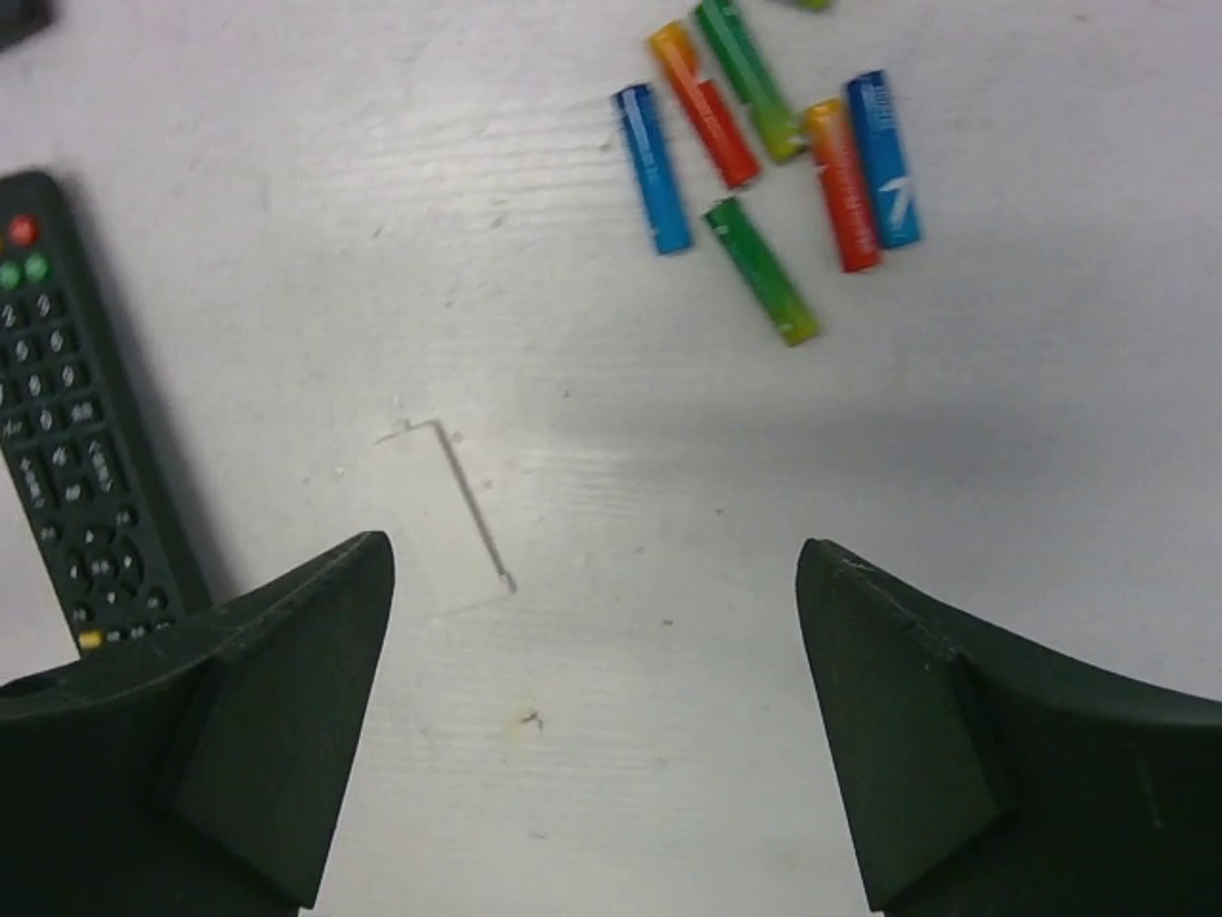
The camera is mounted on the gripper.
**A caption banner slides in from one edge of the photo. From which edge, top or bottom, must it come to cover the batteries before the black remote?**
top

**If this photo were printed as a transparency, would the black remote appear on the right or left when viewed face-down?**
right

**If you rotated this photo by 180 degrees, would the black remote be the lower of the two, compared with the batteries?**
no

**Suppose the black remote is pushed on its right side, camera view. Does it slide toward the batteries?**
no

